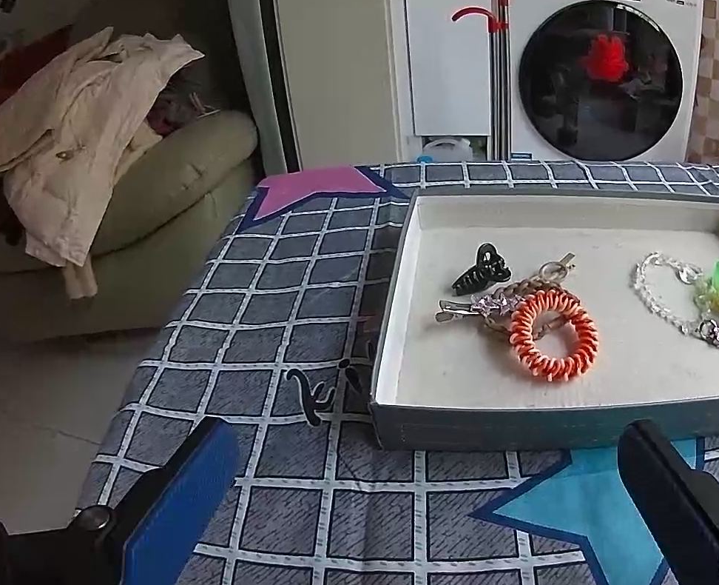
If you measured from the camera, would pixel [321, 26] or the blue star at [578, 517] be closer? the blue star at [578, 517]
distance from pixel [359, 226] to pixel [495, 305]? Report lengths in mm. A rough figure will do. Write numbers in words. one hundred sixty-five millimetres
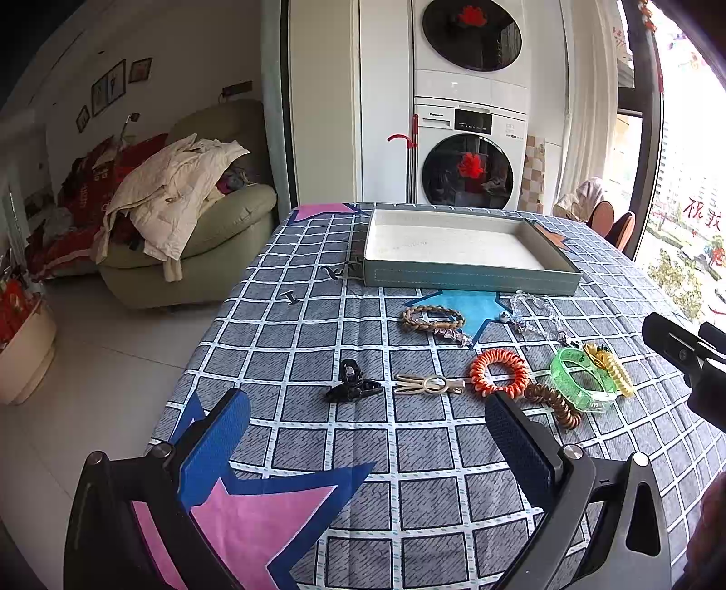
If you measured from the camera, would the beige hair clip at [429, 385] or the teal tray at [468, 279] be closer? the beige hair clip
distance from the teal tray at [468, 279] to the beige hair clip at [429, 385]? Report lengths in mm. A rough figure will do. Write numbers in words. one hundred fifty-one millimetres
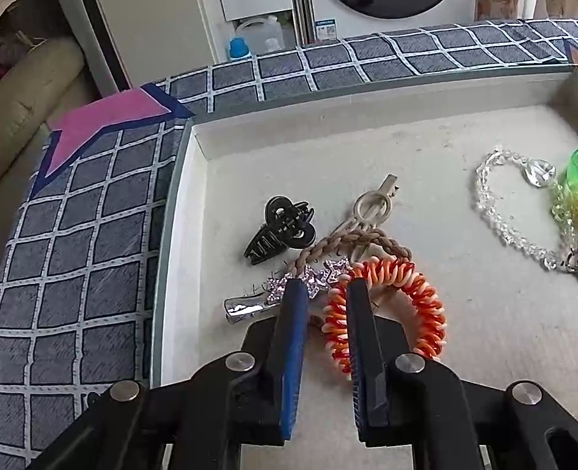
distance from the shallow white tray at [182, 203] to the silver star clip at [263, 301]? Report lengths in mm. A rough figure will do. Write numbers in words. seventy-one millimetres
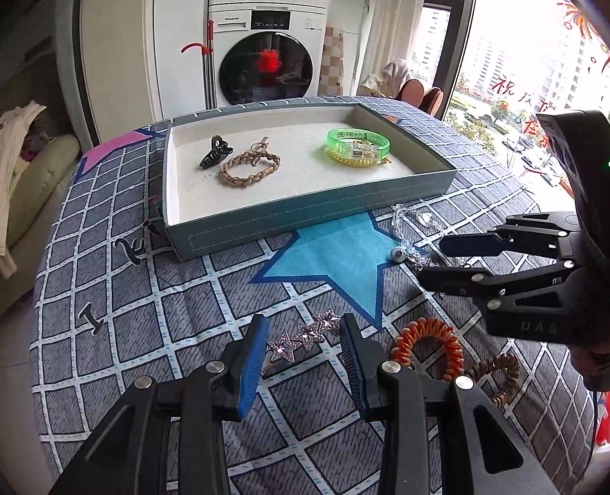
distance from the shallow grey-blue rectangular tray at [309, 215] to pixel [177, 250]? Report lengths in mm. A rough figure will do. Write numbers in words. one hundred millimetres
